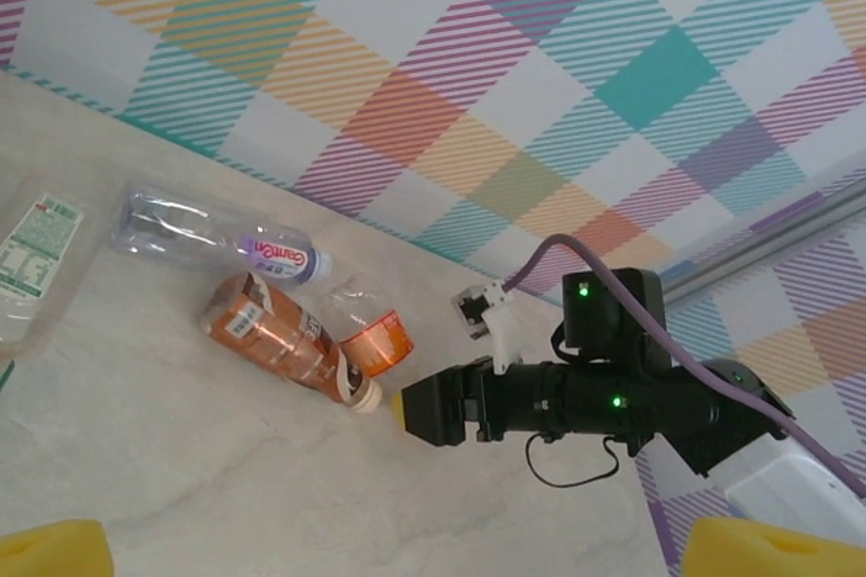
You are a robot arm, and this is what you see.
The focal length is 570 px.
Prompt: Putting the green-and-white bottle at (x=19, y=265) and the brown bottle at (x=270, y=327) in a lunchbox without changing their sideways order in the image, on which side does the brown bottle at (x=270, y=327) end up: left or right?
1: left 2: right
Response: 2

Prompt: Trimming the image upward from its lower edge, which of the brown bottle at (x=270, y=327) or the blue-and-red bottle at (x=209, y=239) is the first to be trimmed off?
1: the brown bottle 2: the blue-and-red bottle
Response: 1

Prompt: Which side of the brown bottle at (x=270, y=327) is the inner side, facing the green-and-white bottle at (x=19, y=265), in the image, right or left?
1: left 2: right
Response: 1

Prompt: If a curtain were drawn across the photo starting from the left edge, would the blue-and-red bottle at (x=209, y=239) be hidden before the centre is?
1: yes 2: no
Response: 1

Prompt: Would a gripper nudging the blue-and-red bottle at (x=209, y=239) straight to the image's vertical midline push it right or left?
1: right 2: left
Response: 1

